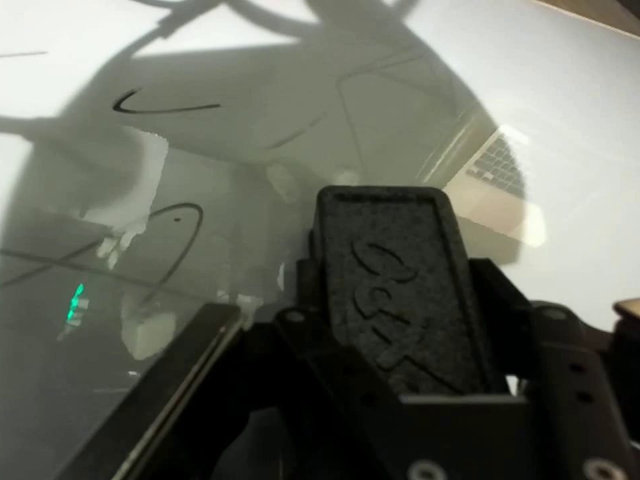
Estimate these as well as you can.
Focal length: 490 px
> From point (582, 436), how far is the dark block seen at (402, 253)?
Roughly 0.088 m
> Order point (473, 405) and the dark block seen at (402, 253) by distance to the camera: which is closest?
Point (473, 405)
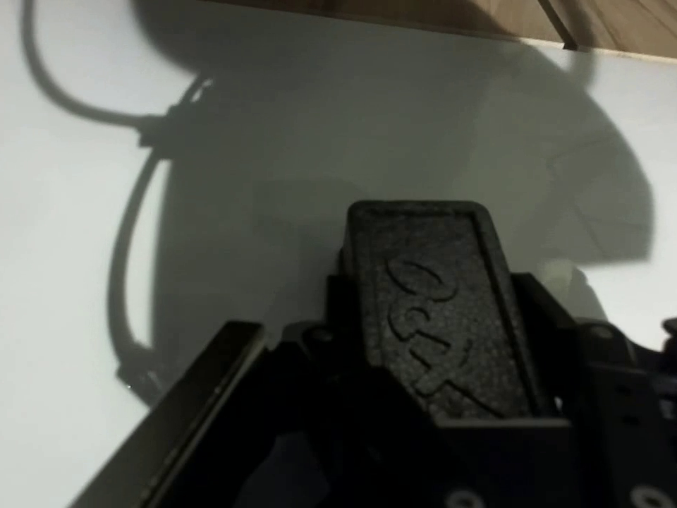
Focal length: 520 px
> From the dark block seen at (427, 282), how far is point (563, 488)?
Roughly 0.078 m
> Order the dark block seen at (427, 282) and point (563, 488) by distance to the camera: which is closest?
Point (563, 488)
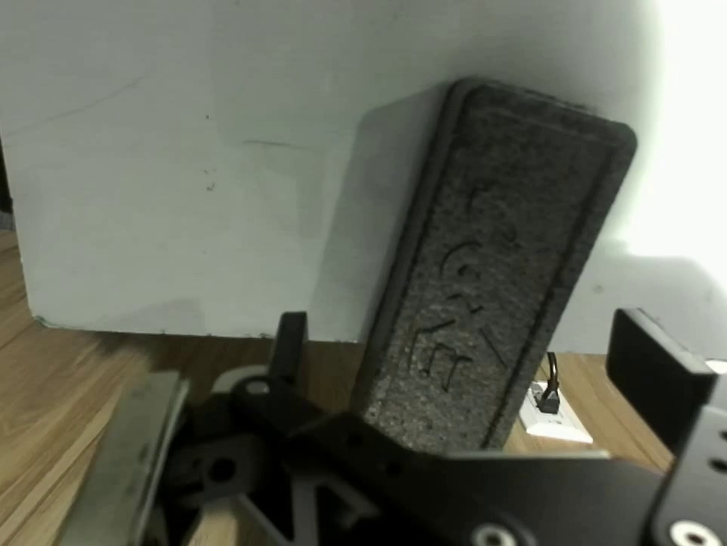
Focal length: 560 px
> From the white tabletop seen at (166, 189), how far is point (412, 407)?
Roughly 0.111 m
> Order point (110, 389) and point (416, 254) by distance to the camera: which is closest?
Point (416, 254)
